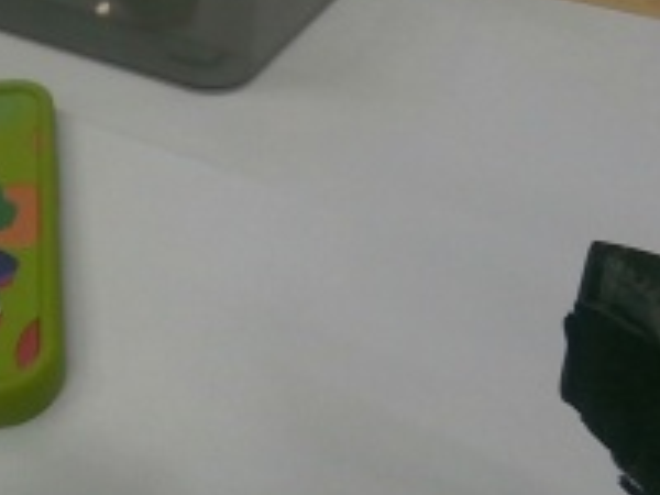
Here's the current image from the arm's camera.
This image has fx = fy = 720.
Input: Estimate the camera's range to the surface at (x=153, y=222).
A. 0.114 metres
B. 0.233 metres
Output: B.
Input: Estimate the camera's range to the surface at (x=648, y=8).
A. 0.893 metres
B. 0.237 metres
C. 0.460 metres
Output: C.
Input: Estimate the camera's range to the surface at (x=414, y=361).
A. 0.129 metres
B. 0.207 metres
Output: B.
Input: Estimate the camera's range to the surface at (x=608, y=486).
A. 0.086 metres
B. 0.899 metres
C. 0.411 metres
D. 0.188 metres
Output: D.
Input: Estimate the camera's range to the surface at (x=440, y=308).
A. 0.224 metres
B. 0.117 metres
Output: A.
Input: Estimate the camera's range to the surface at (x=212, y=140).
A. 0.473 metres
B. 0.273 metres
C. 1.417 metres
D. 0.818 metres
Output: B.
